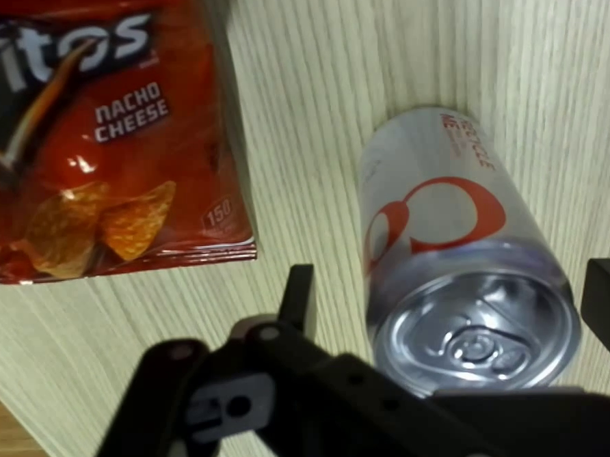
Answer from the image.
Q1. distance from camera to pixel x=281, y=281?
A1. 25.8 centimeters.

Q2. How far is pixel x=279, y=246 from where the picture was taken?
A2. 24.6 centimeters.

Q3. Check if pixel x=219, y=107 is closer to camera than pixel x=270, y=233. Write 1 for yes and 0 for no.
A3. 1

Q4. Depth estimate for pixel x=565, y=126, please.
A4. 20.0 centimeters.

